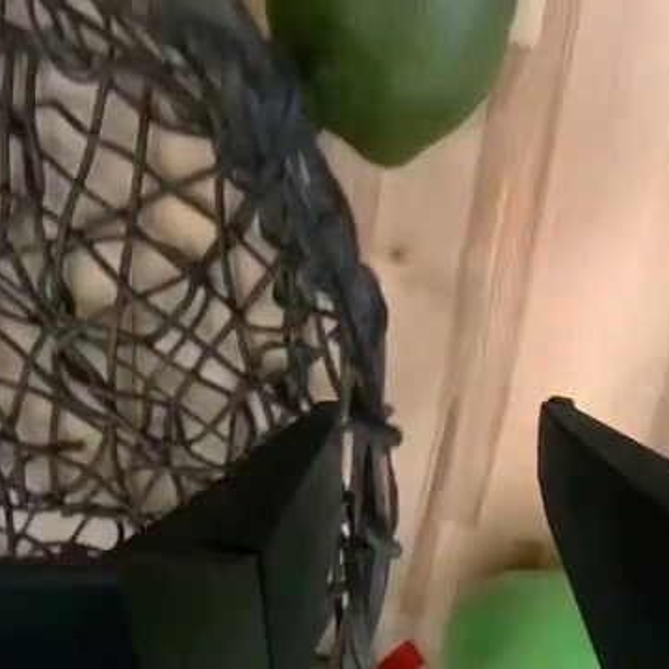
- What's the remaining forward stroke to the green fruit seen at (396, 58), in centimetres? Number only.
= 9.9
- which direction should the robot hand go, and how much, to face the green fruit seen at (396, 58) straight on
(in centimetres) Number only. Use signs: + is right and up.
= (-1.1, 6.9)
